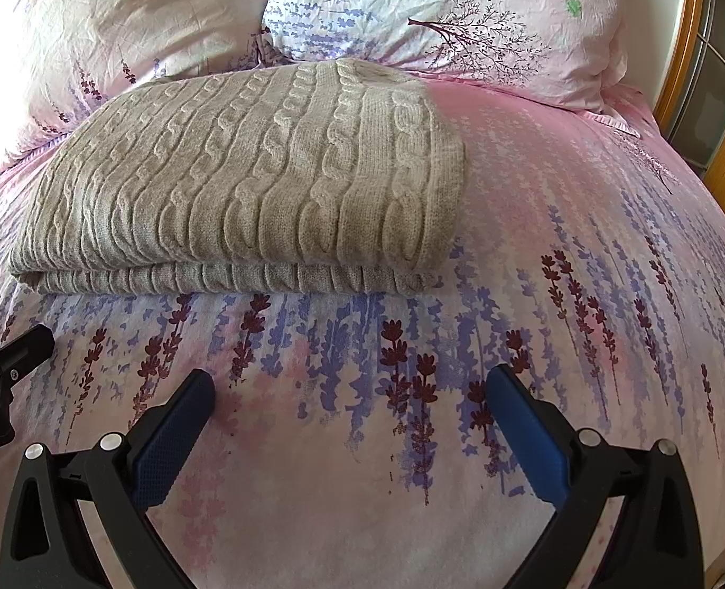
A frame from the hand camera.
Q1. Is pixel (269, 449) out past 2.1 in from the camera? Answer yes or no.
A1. Yes.

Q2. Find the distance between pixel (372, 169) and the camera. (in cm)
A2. Roughly 11.1 cm.

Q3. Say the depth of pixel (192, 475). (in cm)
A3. Roughly 9.3 cm.

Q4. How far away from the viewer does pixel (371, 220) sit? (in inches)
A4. Roughly 3.8 in.

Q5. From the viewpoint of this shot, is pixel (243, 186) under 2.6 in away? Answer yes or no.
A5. No.

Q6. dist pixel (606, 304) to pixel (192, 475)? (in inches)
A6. Roughly 8.1 in.

